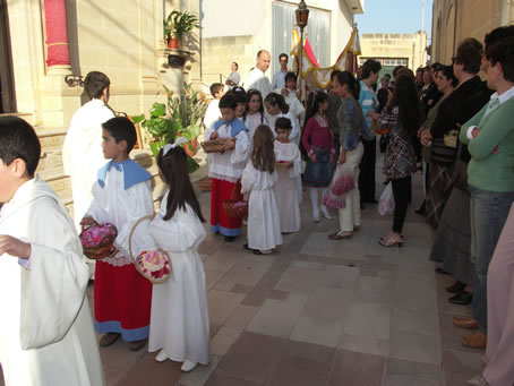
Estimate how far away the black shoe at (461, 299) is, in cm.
411.3
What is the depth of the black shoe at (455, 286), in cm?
428.1
